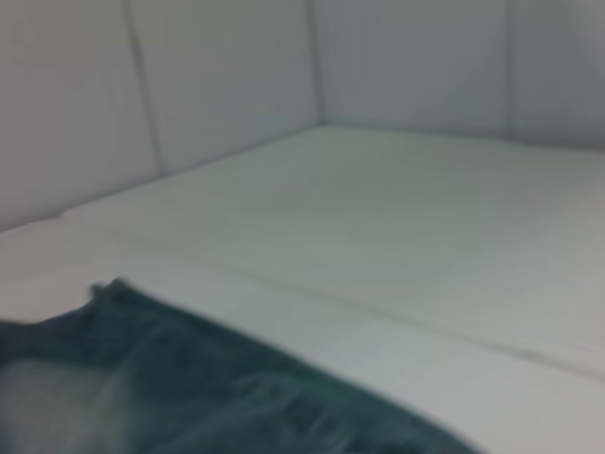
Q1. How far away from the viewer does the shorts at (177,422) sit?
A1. ~16.6in.

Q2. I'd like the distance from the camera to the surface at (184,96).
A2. ~41.9in.

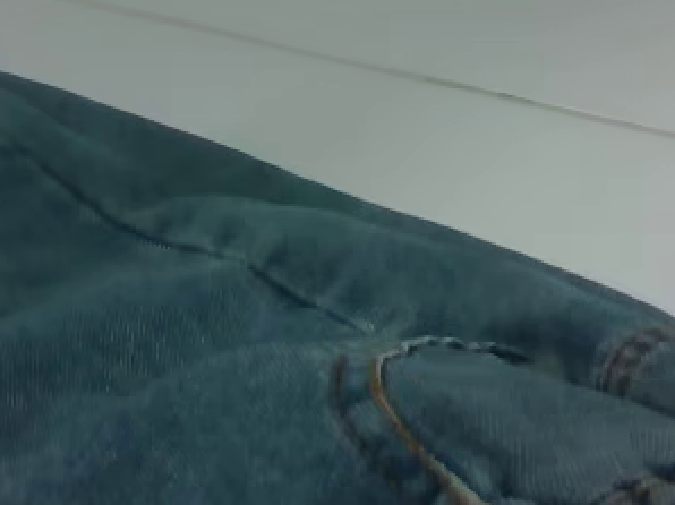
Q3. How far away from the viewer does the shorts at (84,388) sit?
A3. ~12.5in.

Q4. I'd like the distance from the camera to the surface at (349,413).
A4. ~10.0in.

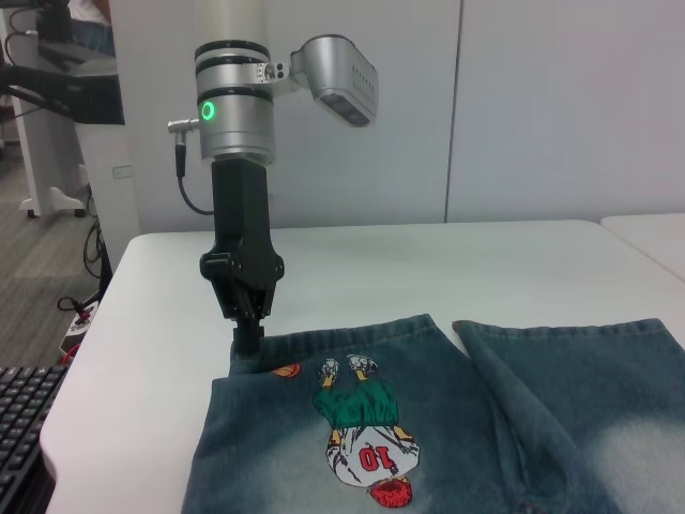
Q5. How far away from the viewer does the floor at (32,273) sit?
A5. ~78.4in.

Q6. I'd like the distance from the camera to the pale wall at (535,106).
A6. ~30.8in.

